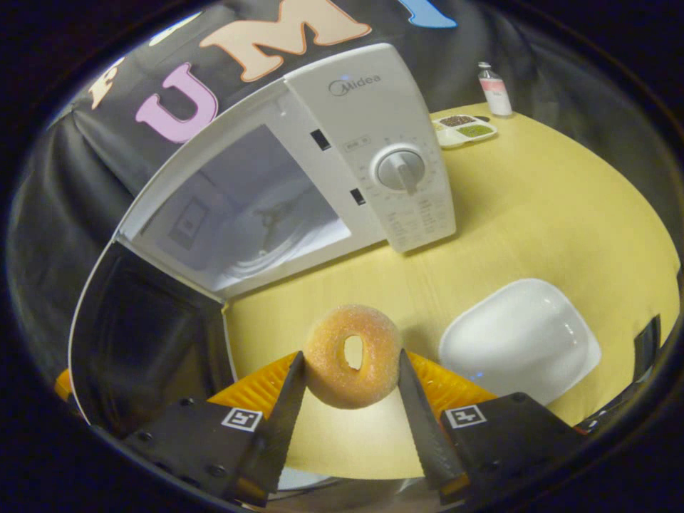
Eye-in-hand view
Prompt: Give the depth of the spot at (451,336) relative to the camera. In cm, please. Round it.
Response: about 19 cm

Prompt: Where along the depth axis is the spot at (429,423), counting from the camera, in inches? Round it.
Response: about 2 in

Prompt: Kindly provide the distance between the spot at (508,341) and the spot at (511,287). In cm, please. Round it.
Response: about 6 cm

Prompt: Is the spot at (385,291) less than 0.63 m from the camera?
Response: yes

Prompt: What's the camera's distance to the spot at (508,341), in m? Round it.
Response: about 0.16 m

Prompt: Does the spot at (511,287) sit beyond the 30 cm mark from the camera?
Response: no

